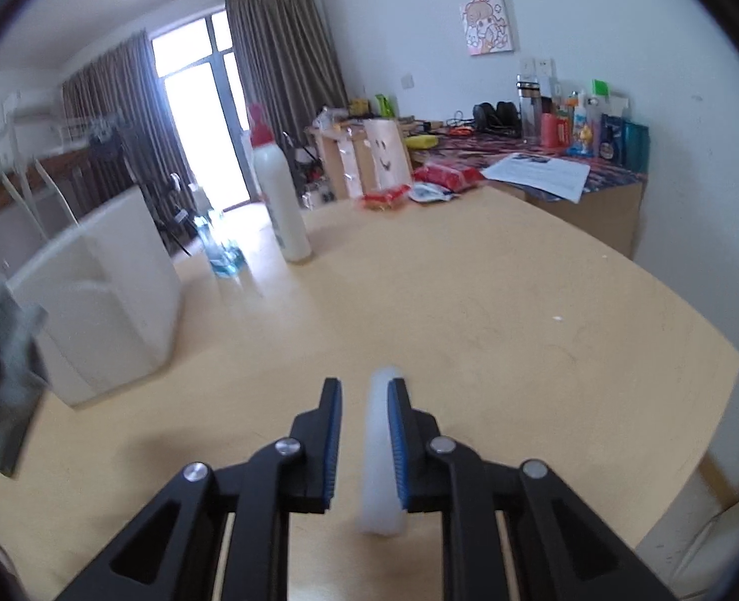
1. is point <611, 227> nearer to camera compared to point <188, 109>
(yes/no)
yes
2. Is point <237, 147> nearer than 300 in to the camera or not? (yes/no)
yes
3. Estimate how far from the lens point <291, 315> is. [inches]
11.4 in
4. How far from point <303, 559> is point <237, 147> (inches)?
151.5 in
